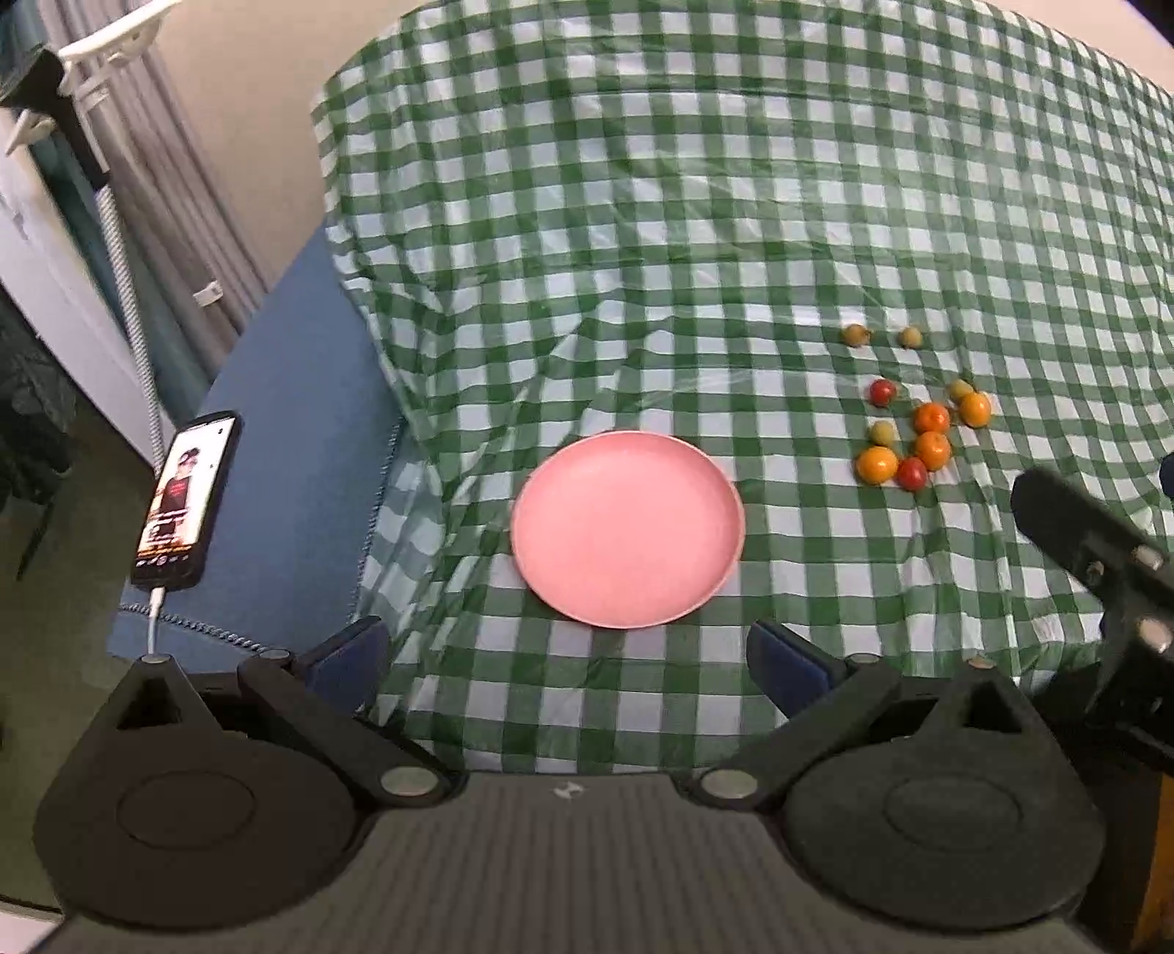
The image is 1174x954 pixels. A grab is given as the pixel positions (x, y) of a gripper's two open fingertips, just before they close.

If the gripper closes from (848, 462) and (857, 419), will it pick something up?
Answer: No

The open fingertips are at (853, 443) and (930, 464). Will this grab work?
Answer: No

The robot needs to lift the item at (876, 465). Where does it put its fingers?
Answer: [[850, 459], [930, 481]]

